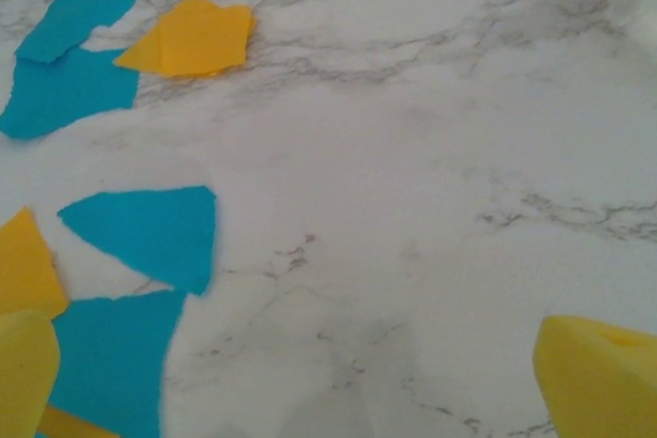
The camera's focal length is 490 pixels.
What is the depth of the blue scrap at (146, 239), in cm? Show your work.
Actual size: about 4.9 cm
Edges: (84, 239), (214, 239)
Size in pixels = 214 - 84 = 130 px
Depth = focal length * actual size / size in pixels = 490 * 4.9 / 130 = 18.5 cm
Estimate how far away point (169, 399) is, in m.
0.146
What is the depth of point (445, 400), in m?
0.143
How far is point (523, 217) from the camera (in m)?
0.180
